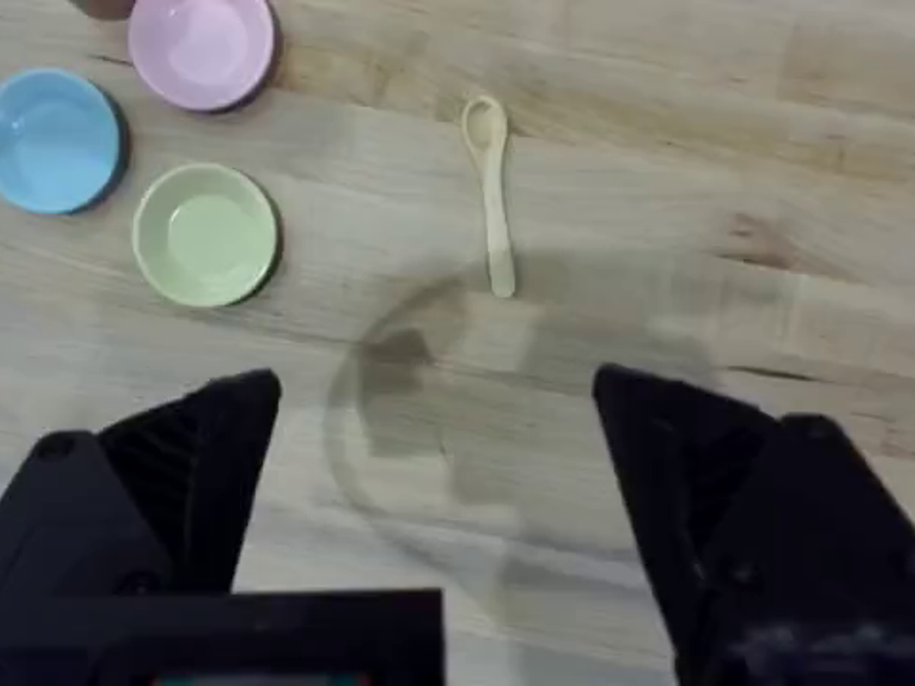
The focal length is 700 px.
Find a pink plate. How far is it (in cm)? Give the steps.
Pixel: (201, 40)
Edge pixels: (132, 55), (273, 55)
Span in the image = 273 - 132 = 141 px
Real span ≈ 7.7 cm
Distance = focal length * real span / span in the image = 700 * 7.7 / 141 = 38.2 cm
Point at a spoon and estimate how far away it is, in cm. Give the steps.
Pixel: (485, 117)
Edge pixels: (483, 96), (493, 290)
Span in the image = sqrt((493 - 483)^2 + (290 - 96)^2) = 194 px
Real span ≈ 10.7 cm
Distance = focal length * real span / span in the image = 700 * 10.7 / 194 = 38.6 cm
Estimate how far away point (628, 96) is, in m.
0.383
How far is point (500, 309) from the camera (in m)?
0.391
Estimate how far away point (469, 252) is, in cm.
39.0
